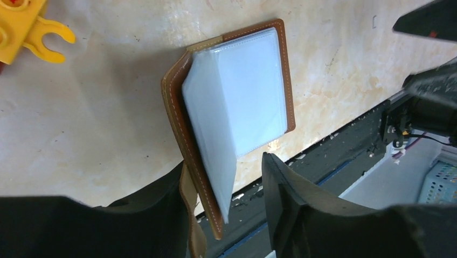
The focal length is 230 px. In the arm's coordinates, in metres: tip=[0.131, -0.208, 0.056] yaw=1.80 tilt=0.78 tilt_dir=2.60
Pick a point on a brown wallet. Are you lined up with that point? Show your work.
Brown wallet: at (194, 185)
Spot straight below the gripper: (226, 155)
Gap right in the image ≈ -0.034 m
Gap up in the image ≈ 0.002 m
Image right, in the arm's axes = (cos(yaw), sin(yaw)) = (cos(1.80), sin(1.80)) = (-0.227, 0.974)
Image up, in the arm's axes = (-sin(yaw), cos(yaw)) = (-0.974, -0.227)
Move = gap right · image right + gap up · image up = -0.034 · (-0.227, 0.974) + 0.002 · (-0.974, -0.227) = (0.006, -0.034) m
Target = tip + move = (0.131, -0.208) + (0.006, -0.034) = (0.137, -0.242) m
Distance to move = √(0.006² + (-0.034)²) = 0.035 m
Lined up (within 0.02 m)? 0.035 ≥ 0.02, so no
